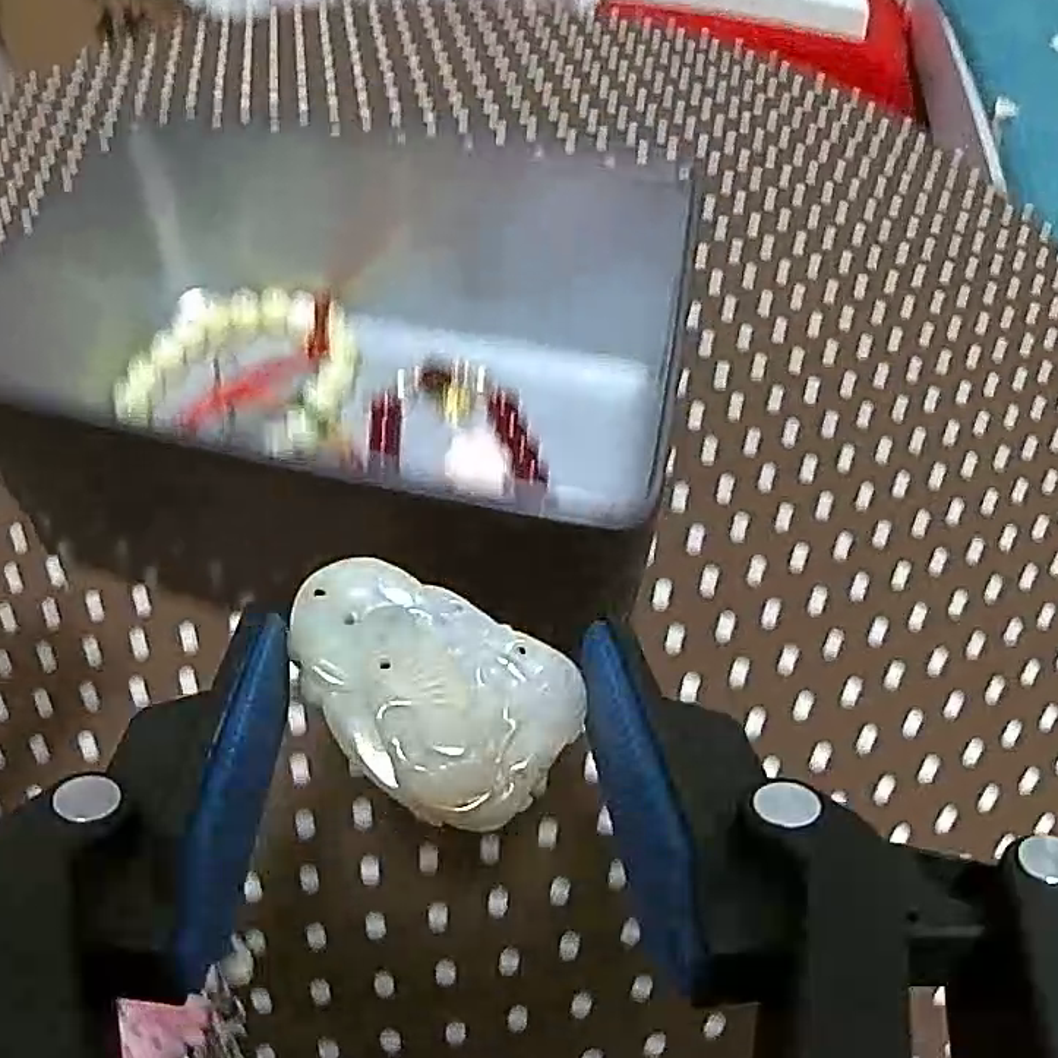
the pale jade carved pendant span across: 1.1 inches
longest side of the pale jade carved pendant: 1.6 inches
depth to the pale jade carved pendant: 4.3 inches
